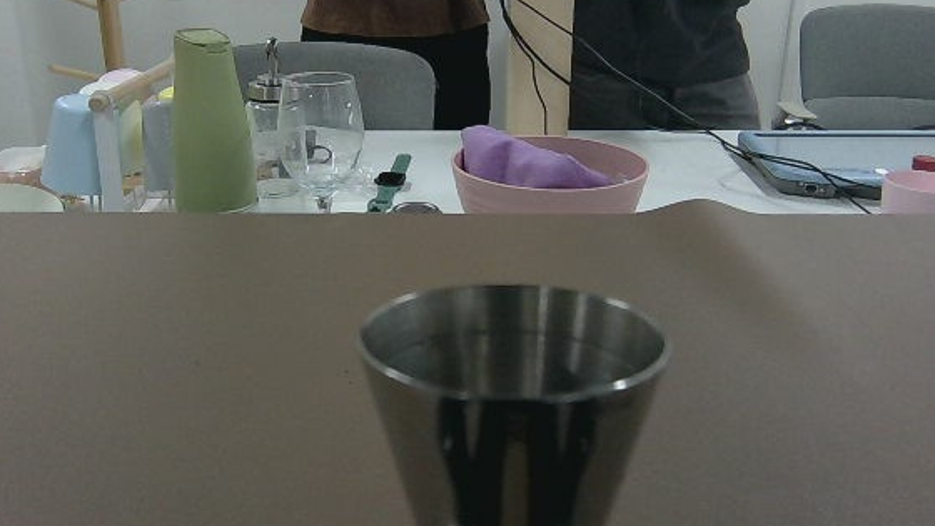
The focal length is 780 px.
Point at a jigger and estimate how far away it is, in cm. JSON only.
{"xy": [521, 416], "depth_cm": 16.2}
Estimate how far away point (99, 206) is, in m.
0.75
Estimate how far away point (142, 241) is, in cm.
55.5
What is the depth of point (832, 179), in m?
0.95
